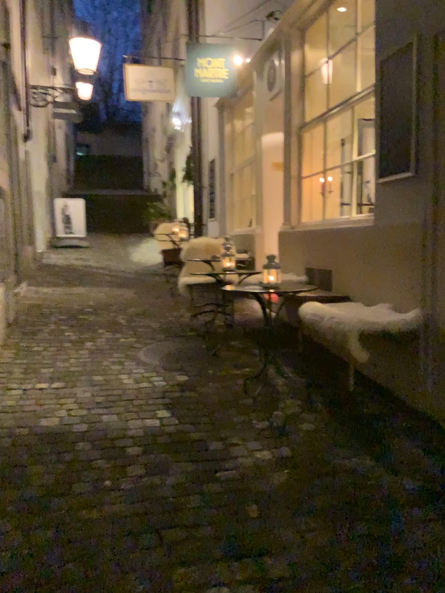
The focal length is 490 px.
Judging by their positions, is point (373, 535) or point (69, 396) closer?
point (373, 535)

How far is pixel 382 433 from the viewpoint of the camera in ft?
8.89

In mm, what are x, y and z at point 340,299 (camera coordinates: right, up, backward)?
(954, -71, -3953)

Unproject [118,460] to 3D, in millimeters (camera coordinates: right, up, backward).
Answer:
(-506, -837, -2416)

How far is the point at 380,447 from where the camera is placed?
257 centimetres

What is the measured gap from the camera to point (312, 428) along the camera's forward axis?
9.22 ft

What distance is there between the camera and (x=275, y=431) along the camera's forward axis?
2811 mm

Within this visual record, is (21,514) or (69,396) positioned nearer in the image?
(21,514)

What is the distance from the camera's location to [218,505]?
213 cm

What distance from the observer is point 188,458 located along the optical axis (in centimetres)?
249

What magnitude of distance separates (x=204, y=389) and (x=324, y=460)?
1.15m

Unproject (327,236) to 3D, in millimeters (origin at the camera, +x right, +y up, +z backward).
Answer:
(884, 451, -4148)

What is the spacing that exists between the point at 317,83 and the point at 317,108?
232 millimetres

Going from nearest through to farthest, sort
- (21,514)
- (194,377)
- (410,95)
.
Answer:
(21,514), (410,95), (194,377)

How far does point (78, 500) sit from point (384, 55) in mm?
3087

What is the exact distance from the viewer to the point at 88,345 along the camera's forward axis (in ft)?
13.9

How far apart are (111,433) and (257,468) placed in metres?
0.83

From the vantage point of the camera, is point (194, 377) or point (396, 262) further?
point (194, 377)

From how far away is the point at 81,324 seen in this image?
191 inches

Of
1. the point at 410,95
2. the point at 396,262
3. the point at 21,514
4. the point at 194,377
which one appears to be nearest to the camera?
the point at 21,514

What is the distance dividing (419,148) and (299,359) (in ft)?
5.93

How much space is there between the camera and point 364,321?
9.72 feet

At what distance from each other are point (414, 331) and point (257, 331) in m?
2.02
